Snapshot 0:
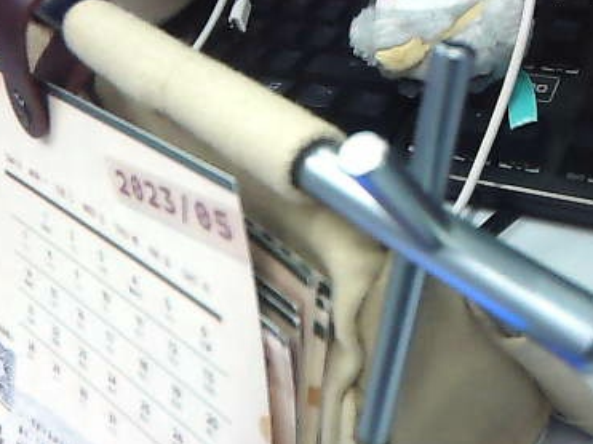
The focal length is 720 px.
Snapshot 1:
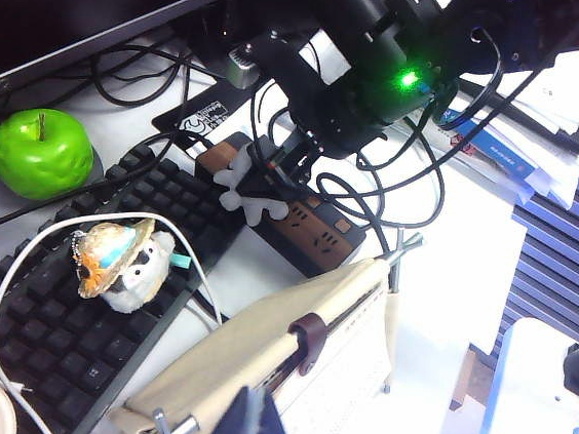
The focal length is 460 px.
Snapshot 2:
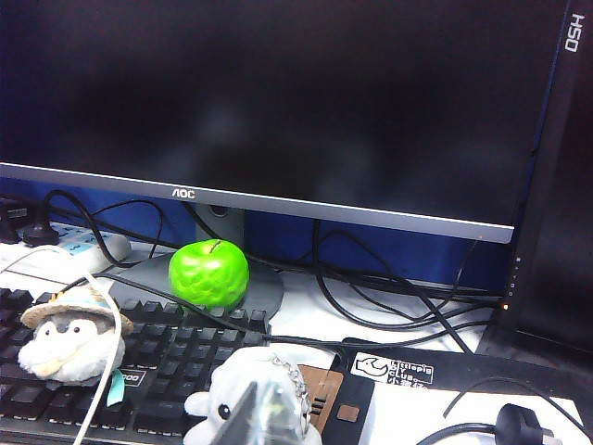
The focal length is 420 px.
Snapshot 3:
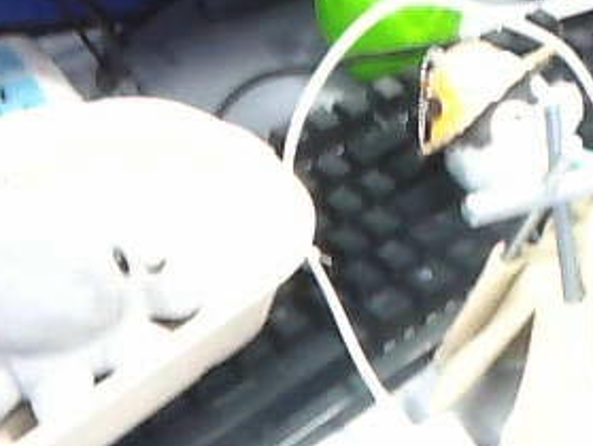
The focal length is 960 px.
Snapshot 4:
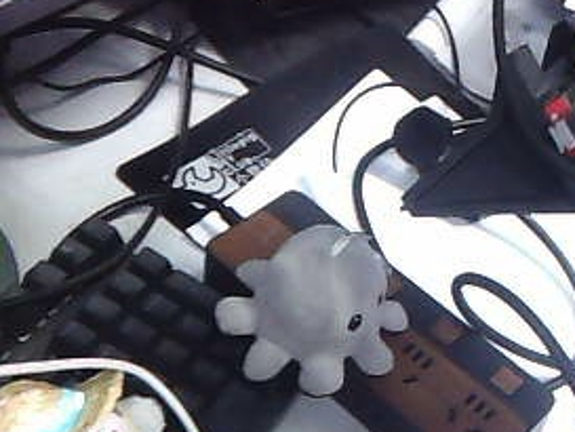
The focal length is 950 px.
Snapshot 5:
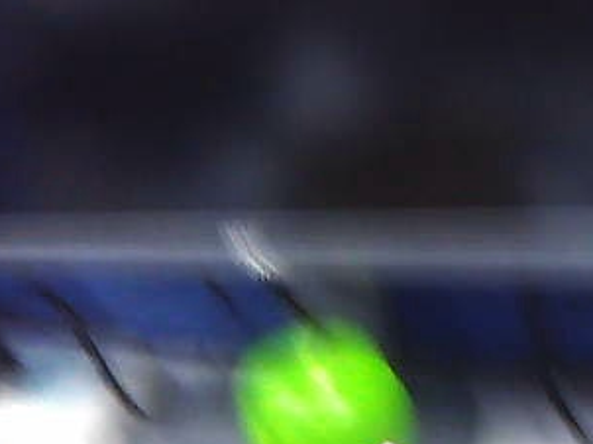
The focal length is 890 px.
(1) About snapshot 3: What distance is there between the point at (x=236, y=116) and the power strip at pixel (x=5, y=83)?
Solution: 11.4 centimetres
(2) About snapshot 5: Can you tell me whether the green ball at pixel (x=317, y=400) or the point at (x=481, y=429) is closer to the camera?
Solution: The green ball at pixel (x=317, y=400)
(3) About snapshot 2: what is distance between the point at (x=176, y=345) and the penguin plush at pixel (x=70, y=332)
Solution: 8.4 centimetres
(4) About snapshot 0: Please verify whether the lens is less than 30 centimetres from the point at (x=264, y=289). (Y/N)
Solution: Y
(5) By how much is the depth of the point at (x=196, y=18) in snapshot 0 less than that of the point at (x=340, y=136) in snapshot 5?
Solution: 6.1 centimetres
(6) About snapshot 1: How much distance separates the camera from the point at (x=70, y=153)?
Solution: 41.3 centimetres
